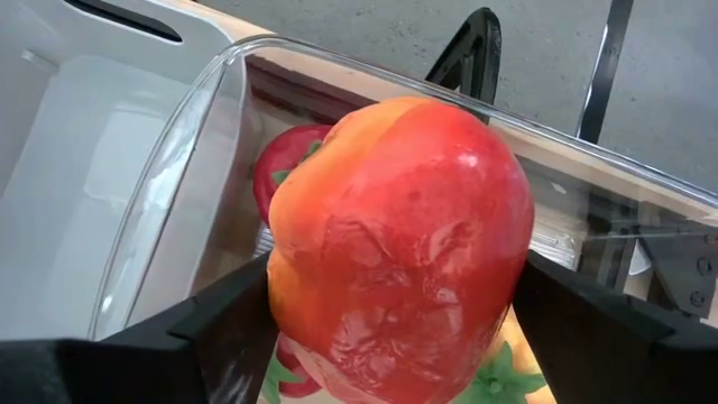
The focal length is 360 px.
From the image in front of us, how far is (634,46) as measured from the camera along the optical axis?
117.0 cm

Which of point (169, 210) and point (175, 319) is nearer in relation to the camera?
point (175, 319)

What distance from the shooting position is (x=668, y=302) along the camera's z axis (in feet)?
0.753

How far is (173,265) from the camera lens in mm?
138

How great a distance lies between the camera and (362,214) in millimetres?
73

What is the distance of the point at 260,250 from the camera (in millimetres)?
218

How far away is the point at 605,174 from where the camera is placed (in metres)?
0.221

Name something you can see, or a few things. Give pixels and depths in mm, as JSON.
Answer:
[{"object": "red-orange pepper", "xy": [398, 247], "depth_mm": 74}]

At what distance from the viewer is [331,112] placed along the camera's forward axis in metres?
0.211

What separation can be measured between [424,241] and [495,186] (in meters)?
0.020

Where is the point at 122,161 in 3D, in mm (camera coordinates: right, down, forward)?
(-142, -26, 213)

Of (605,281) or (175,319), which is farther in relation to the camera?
(605,281)

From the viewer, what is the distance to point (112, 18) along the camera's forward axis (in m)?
0.168

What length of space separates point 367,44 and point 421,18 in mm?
186

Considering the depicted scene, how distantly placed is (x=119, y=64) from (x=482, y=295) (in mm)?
242

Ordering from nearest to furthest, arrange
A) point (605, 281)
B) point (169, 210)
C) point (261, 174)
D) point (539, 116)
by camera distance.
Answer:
point (169, 210) < point (261, 174) < point (605, 281) < point (539, 116)

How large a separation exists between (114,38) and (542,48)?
123.9 centimetres

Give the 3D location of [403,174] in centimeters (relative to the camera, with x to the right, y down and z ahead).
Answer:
(0.8, -0.6, 7.5)
